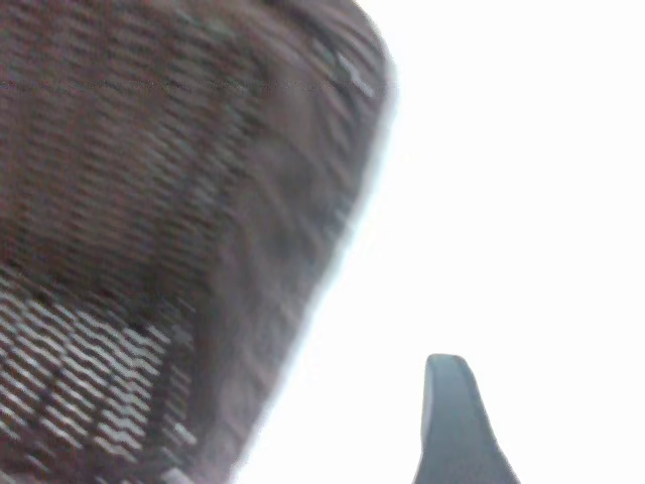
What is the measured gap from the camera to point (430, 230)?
0.914 ft

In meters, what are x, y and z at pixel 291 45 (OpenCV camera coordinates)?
(-0.010, -0.079, 0.242)

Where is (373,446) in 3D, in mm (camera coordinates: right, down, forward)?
(31, 109, 336)

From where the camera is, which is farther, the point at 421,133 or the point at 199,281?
the point at 199,281

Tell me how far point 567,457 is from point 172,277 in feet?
0.76

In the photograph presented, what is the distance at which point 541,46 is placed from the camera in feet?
0.80

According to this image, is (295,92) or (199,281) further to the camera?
(199,281)

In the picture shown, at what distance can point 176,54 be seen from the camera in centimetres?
24.3

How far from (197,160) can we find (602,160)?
0.17 metres

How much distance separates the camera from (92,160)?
0.26m

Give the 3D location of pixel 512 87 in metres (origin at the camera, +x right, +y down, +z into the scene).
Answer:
(0.079, -0.065, 0.250)

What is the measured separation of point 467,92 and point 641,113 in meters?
0.07

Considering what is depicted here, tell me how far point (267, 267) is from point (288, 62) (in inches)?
3.66

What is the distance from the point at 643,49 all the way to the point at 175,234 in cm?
20.7

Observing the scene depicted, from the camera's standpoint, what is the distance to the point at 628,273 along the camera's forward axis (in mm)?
285

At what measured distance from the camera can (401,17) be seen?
0.24 metres

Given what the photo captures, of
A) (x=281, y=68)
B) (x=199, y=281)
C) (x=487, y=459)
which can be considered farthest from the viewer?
(x=199, y=281)

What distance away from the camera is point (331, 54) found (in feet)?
0.80

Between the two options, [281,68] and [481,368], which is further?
[481,368]

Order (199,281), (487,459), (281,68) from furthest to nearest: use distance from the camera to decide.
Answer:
(199,281) → (281,68) → (487,459)

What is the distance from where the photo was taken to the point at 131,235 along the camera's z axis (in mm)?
278

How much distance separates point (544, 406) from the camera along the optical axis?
12.65 inches

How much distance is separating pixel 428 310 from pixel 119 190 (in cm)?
15.3
